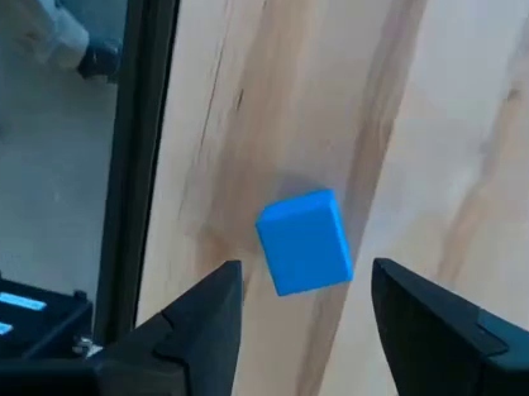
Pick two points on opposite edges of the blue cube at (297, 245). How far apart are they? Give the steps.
Real size ≈ 3.1 cm
Edge pixels: (265, 254), (344, 233)
Apparent size = √((344 - 265)² + (254 - 233)²) = 82 px
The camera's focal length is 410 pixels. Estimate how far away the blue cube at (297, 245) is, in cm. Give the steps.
Distance = focal length · real size / apparent size = 410 · 3.1 / 82 = 15.5 cm
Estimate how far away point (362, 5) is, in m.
0.160
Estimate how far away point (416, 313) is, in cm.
7.8
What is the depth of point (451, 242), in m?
0.178
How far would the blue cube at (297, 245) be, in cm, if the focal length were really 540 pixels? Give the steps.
Distance = focal length · real size / apparent size = 540 · 3.1 / 82 = 20.4 cm
